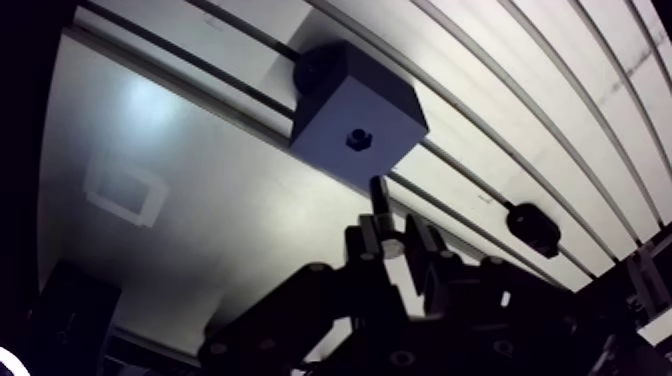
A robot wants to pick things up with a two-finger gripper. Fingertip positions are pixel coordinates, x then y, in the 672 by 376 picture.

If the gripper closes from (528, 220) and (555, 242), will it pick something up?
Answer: No

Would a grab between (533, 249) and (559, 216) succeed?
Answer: Yes

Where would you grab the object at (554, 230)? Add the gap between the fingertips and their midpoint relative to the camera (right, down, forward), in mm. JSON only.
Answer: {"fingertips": [[516, 247], [562, 213]], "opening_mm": 75, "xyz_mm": [273, 49, 424]}

